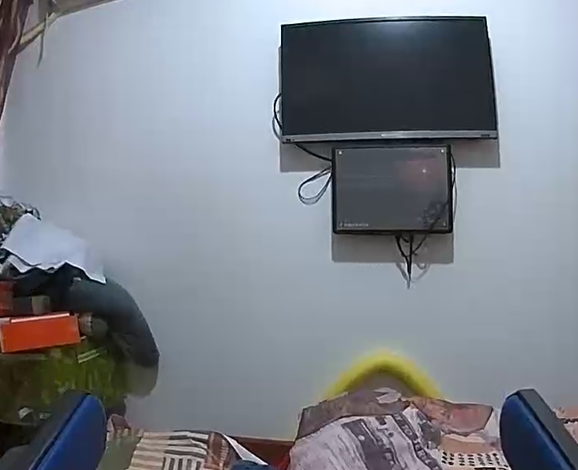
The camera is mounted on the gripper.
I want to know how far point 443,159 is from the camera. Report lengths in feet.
4.9 ft
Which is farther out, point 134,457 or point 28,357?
point 28,357
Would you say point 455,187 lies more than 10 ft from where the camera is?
no
